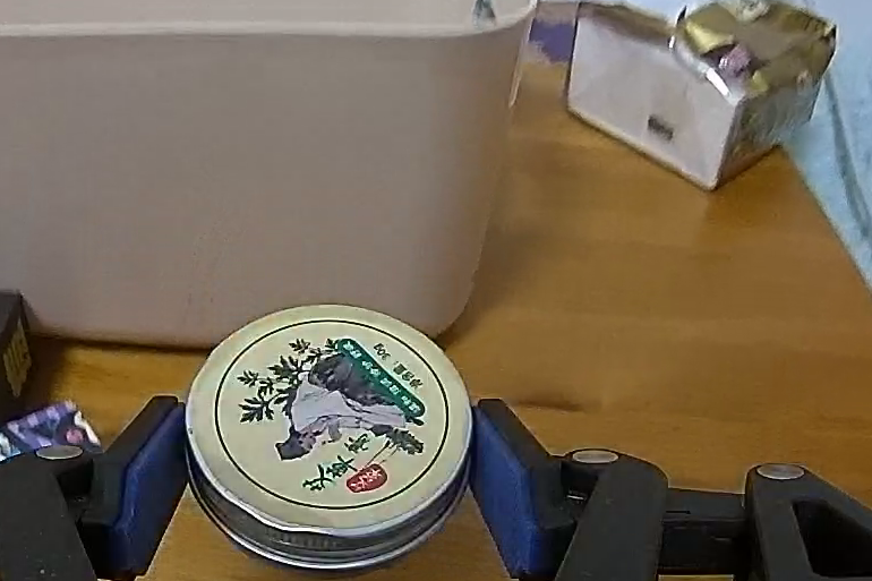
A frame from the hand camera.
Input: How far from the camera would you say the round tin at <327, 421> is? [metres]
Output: 0.131 metres
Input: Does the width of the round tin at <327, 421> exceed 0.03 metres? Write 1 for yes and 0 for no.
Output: 1
